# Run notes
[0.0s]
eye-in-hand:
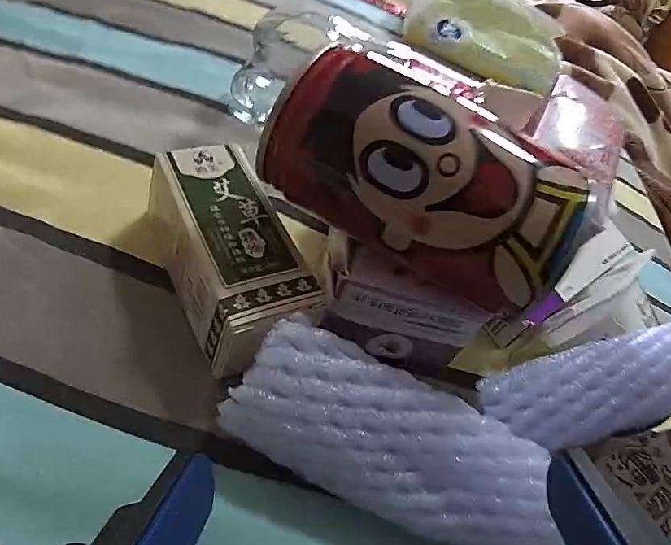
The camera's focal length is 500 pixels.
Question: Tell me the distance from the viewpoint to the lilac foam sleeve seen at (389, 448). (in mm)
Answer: Somewhere near 120 mm.

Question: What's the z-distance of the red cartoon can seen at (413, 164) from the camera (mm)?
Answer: About 117 mm from the camera.

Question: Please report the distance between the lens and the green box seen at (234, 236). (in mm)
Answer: Around 142 mm.

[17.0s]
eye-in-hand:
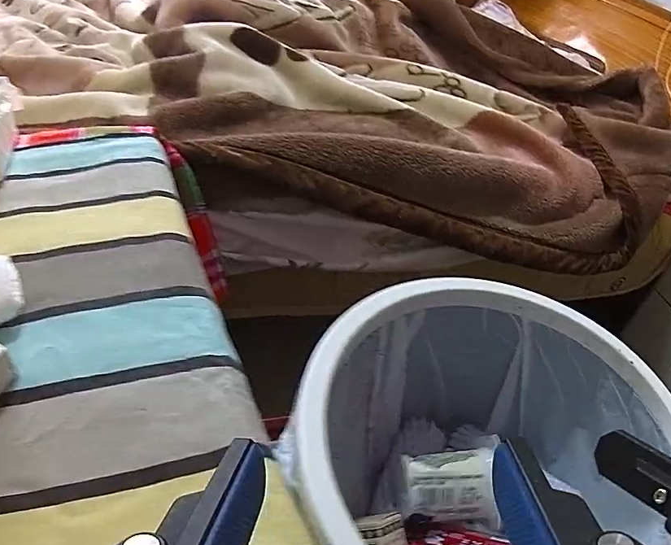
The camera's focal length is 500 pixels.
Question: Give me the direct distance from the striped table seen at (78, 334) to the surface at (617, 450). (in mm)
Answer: Approximately 242 mm.

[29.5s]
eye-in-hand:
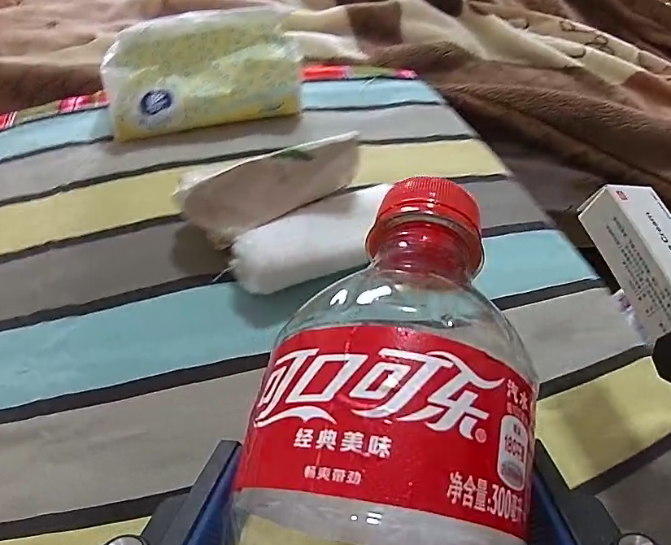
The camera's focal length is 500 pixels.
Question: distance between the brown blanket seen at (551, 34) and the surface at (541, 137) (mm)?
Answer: About 422 mm.

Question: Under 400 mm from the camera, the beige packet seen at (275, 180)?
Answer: yes

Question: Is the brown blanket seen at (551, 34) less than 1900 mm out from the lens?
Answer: yes

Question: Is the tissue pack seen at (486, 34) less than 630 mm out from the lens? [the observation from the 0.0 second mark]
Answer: yes

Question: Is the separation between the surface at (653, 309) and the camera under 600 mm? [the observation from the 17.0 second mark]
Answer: no

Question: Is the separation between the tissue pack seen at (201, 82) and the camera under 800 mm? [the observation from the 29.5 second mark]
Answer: yes

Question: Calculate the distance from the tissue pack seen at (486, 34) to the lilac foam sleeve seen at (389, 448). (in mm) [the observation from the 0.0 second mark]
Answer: Just about 367 mm.

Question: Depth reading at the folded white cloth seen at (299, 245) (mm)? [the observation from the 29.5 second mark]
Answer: I'd estimate 229 mm.

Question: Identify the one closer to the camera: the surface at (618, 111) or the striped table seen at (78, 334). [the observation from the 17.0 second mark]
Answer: It looks like the striped table seen at (78, 334) is nearer.

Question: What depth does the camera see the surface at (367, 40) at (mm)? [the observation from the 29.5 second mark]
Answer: I'd say 605 mm.

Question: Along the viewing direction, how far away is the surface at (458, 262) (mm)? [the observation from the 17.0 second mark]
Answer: The surface at (458, 262) sits about 591 mm away.

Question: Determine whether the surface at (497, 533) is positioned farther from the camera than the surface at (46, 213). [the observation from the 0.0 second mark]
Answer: no

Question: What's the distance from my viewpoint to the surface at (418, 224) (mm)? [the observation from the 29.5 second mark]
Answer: 127 mm, roughly.

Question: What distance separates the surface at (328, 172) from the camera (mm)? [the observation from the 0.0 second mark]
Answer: Approximately 124 mm.

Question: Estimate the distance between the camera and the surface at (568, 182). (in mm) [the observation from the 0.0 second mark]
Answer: It's about 117 mm away.

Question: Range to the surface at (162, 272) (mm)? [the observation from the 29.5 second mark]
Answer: 239 mm, roughly.

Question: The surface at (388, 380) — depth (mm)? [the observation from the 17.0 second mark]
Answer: It's about 313 mm away.

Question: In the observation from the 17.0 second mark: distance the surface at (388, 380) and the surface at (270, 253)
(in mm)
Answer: It's about 252 mm.

